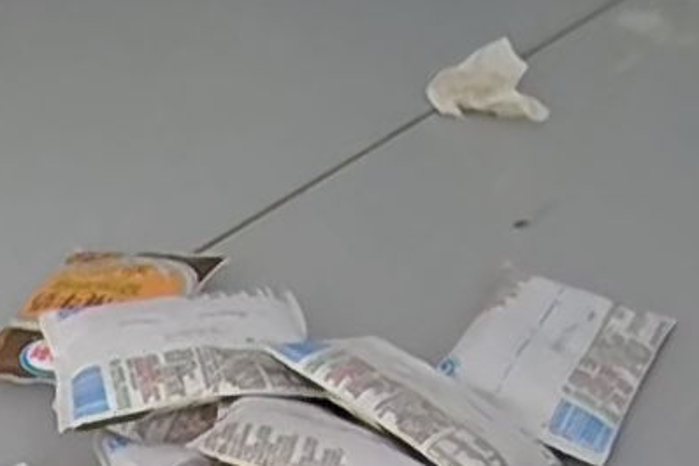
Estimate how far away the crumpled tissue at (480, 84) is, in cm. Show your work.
Edges: (430, 104), (544, 104)
Real size ≈ 8.2 cm
Size in pixels = 544 - 430 = 114 px
Focal length ≈ 1100 px
Depth = focal length · real size / size in pixels = 1100 · 8.2 / 114 = 79.1 cm
